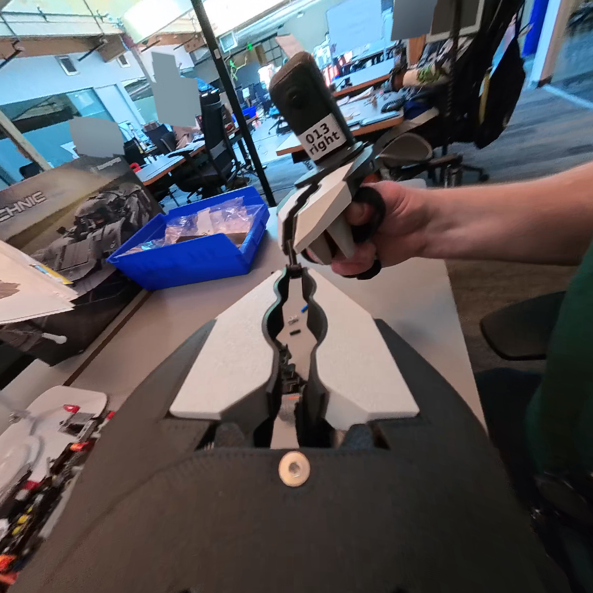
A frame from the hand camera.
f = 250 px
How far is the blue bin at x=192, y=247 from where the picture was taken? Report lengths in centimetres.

45.5 centimetres.

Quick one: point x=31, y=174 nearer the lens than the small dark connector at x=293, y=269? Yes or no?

No.

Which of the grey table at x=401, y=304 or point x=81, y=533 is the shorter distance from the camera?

Point x=81, y=533.

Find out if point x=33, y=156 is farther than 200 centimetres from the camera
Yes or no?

Yes.

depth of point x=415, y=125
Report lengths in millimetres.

1524 millimetres.

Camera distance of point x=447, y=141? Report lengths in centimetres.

154.4 centimetres.

